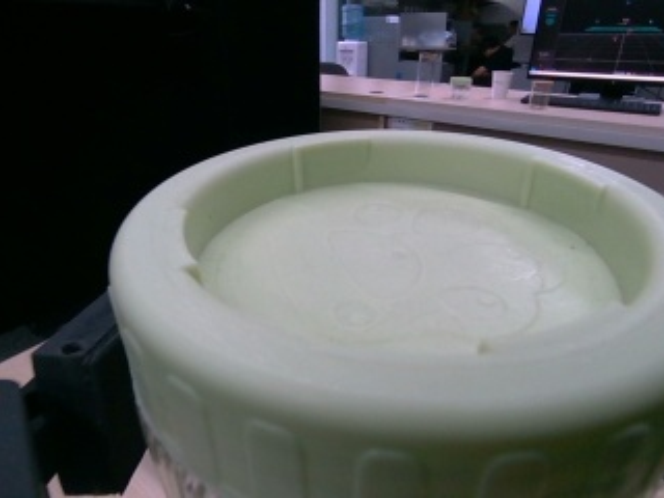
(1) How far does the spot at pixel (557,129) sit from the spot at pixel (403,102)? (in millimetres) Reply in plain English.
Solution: Going straight from the spot at pixel (403,102) to the spot at pixel (557,129) covers 523 millimetres.
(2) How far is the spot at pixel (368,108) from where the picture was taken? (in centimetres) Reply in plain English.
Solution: From where the picture was taken, the spot at pixel (368,108) is about 171.0 centimetres away.
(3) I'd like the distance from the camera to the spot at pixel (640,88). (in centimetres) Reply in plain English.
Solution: The spot at pixel (640,88) has a depth from the camera of 164.2 centimetres.
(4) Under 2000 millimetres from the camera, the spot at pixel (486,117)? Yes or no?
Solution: Yes
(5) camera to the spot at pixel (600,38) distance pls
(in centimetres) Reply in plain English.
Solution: From the lens, the spot at pixel (600,38) is about 156.0 centimetres away.
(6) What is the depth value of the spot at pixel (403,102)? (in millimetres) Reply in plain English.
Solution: Measured from the camera, the spot at pixel (403,102) is 1617 millimetres away.
